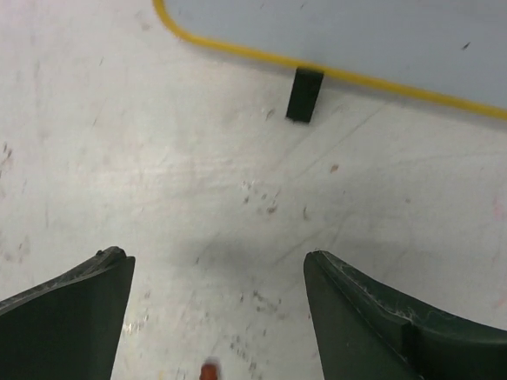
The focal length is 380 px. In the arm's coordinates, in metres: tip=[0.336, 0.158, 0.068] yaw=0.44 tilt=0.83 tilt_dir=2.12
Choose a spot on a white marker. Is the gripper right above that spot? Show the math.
White marker: pixel (210, 373)
Going straight down, the gripper lands at: (231, 235)
Offset right in the picture ≈ -0.012 m
Offset up in the picture ≈ -0.080 m
Picture right, in the arm's axes = (cos(yaw), sin(yaw)) = (cos(0.44), sin(0.44)) = (0.905, 0.426)
Picture up, in the arm's axes = (-sin(yaw), cos(yaw)) = (-0.426, 0.905)
Move = offset right × picture right + offset up × picture up = -0.012 × (0.905, 0.426) + (-0.080) × (-0.426, 0.905) = (0.023, -0.078) m
New position = tip + move = (0.336, 0.158) + (0.023, -0.078) = (0.359, 0.080) m
Distance to move = √(0.023² + (-0.078)²) = 0.081 m
Lined up (within 0.02 m)? 0.081 ≥ 0.02, so no
